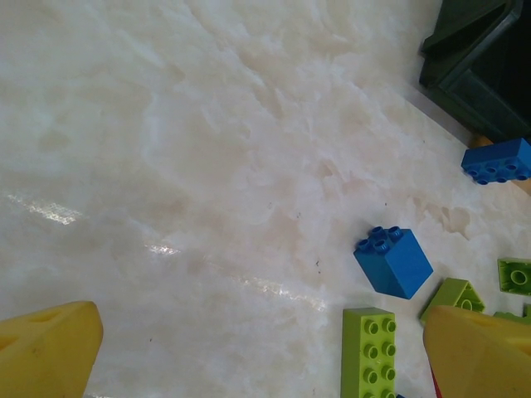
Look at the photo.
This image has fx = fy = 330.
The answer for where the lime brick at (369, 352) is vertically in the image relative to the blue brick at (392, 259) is down.
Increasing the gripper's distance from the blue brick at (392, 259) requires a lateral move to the left.
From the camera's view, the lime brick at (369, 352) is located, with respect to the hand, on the right.
